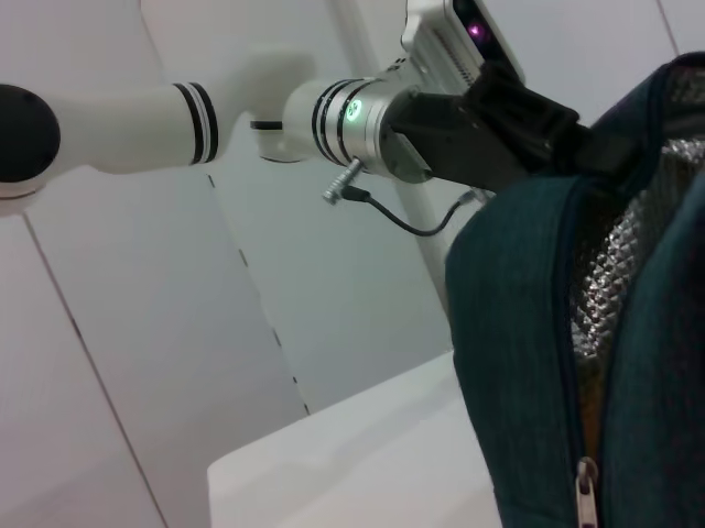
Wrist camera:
[INFO] the surface at (296, 263) camera depth: 4 feet
[INFO] depth of the surface at (30, 496): 4 feet
[INFO] the surface at (49, 318) camera range: 4 feet
[INFO] distance from camera to the surface at (167, 349): 4 feet
